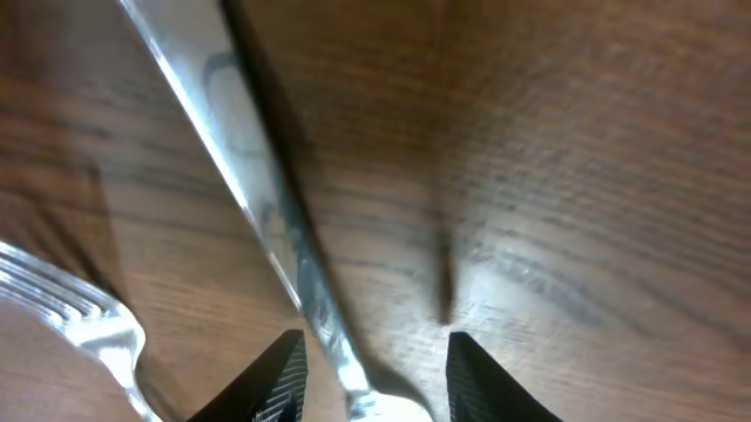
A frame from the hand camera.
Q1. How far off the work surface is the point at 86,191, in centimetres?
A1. 0.0

